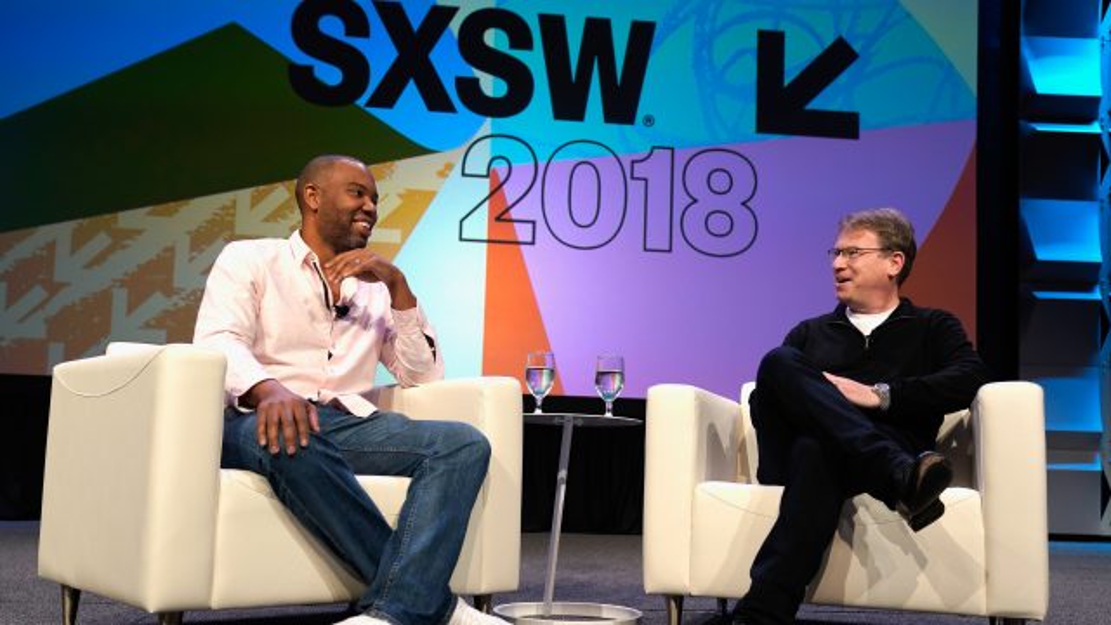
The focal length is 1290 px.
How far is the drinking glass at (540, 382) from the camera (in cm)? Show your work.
Endpoints: (540, 351), (540, 414)
Physical size ≈ 15.4 cm
Apparent size = 414 - 351 = 63 px
Depth = focal length × physical size / apparent size = 1290 × 15.4 / 63 = 315.3 cm
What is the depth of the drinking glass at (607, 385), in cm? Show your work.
Endpoints: (609, 355), (609, 417)
Physical size ≈ 15.1 cm
Apparent size = 417 - 355 = 62 px
Depth = focal length × physical size / apparent size = 1290 × 15.1 / 62 = 314.2 cm
